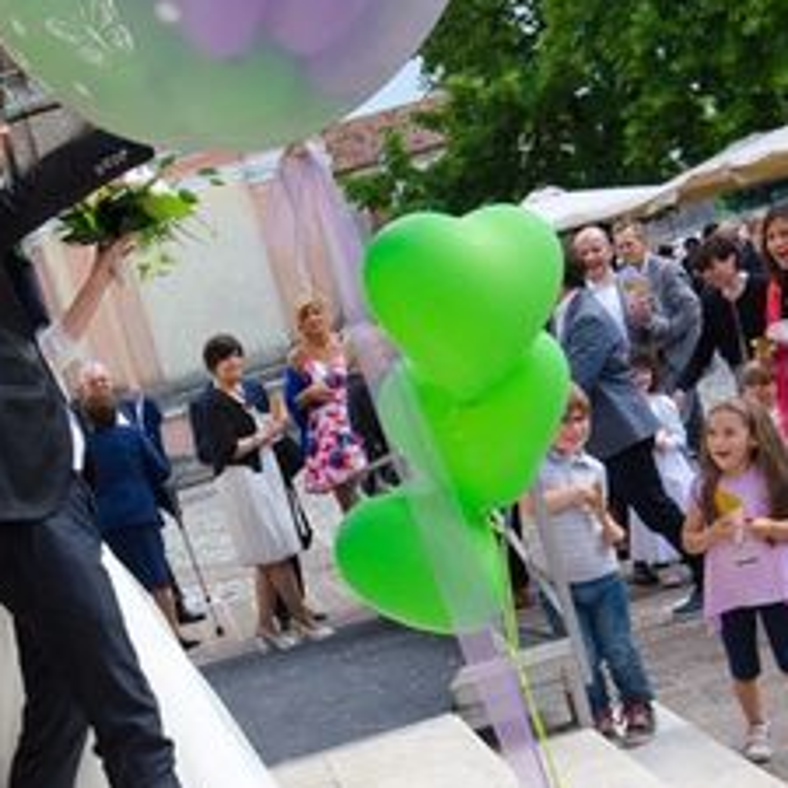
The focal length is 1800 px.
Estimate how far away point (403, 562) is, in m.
3.09
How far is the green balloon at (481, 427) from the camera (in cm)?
299.2
